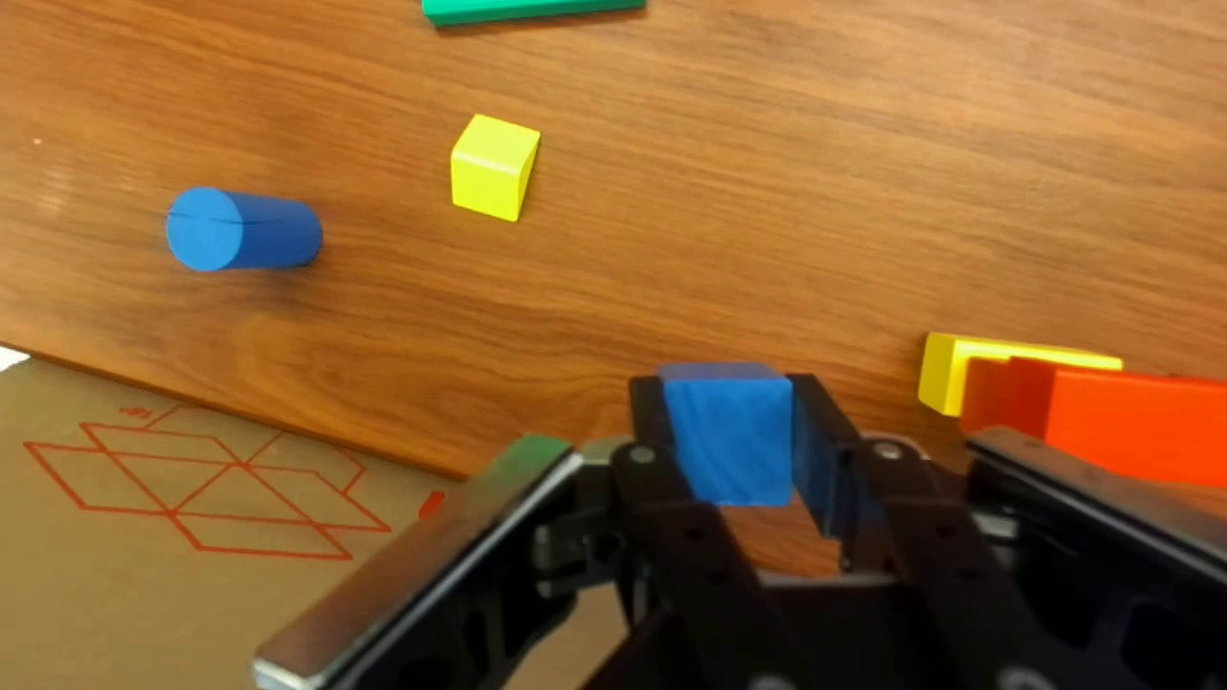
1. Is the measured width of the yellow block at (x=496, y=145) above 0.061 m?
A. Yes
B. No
B
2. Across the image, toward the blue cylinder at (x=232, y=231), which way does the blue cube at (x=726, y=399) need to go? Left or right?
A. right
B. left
B
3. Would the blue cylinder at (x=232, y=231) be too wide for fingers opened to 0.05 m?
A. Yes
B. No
B
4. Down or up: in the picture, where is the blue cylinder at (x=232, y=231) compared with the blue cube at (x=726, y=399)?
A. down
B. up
B
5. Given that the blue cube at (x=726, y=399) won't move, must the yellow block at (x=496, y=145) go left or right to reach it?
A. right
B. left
A
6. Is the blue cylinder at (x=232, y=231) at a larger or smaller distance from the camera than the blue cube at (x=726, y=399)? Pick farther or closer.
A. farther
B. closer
A
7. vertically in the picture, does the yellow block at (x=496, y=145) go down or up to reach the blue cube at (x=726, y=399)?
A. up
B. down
B
